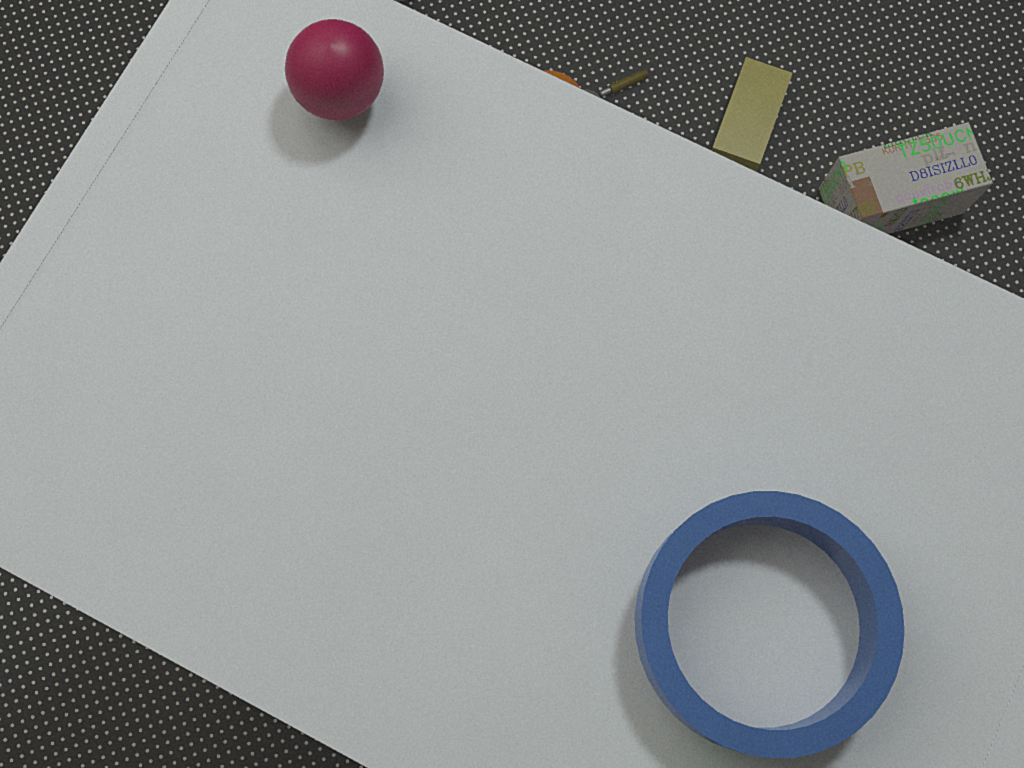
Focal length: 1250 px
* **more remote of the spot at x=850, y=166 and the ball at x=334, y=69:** the spot at x=850, y=166
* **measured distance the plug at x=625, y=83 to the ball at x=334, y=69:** 76.5 centimetres
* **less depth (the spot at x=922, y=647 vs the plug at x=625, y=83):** the spot at x=922, y=647
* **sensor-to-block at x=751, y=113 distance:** 118.1 centimetres
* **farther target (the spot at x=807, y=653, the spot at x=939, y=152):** the spot at x=939, y=152
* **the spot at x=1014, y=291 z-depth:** 117.2 centimetres
